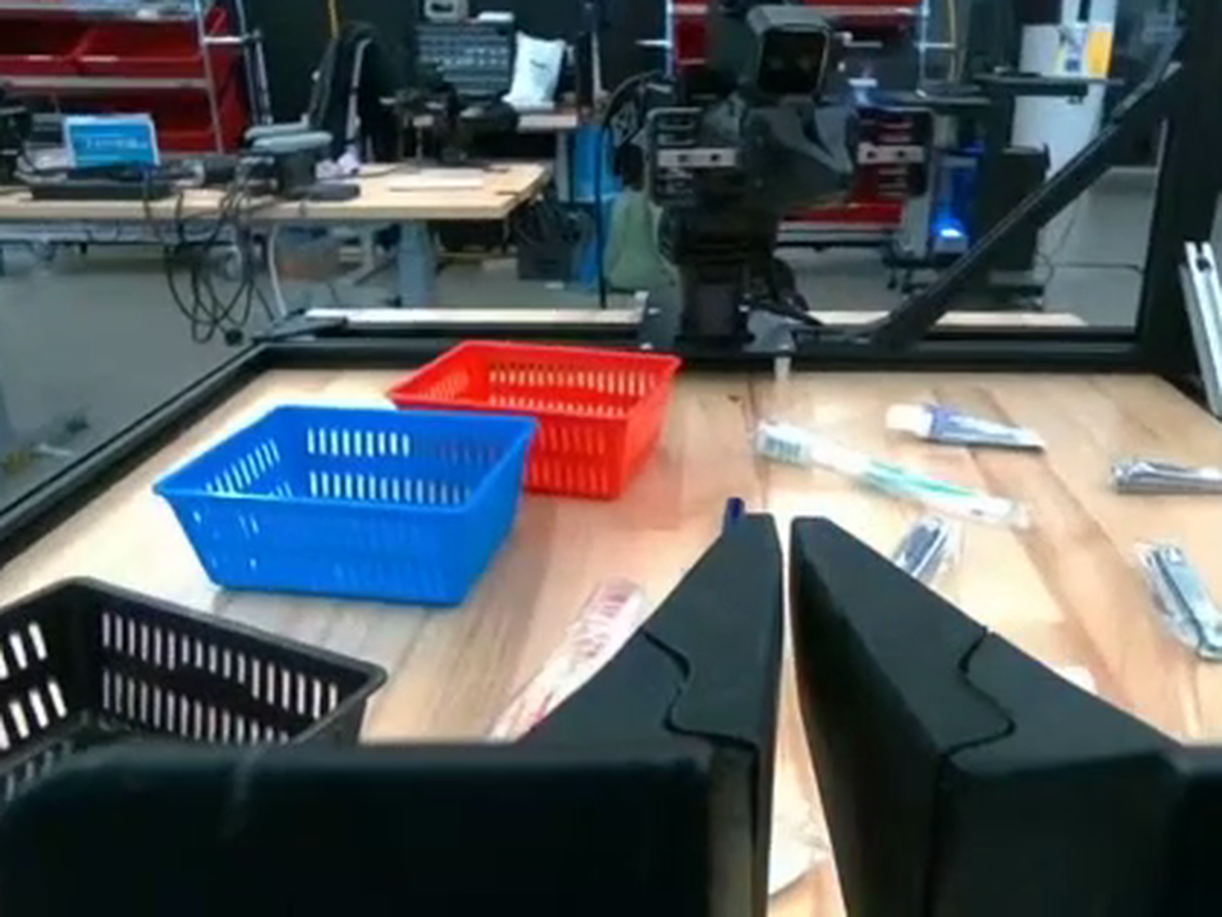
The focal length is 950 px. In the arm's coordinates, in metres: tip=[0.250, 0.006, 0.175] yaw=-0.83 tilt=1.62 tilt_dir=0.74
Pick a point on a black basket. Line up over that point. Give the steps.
Black basket: at (94, 668)
Going straight down, the gripper lands: below the image
Gap right in the image ≈ -0.239 m
Gap up in the image ≈ 0.209 m
Image right, in the arm's axes = (cos(yaw), sin(yaw)) = (cos(-0.83), sin(-0.83)) = (0.675, -0.738)
Image up, in the arm's axes = (-sin(yaw), cos(yaw)) = (0.738, 0.675)
Move = gap right × image right + gap up × image up = -0.239 × (0.675, -0.738) + 0.209 × (0.738, 0.675) = (-0.007, 0.317) m
Goal = tip + move = (0.250, 0.006) + (-0.007, 0.317) = (0.243, 0.323) m
Distance to move = √((-0.007)² + 0.317²) = 0.317 m
Lined up before moving (within 0.02 m)? 0.317 ≥ 0.02, so no
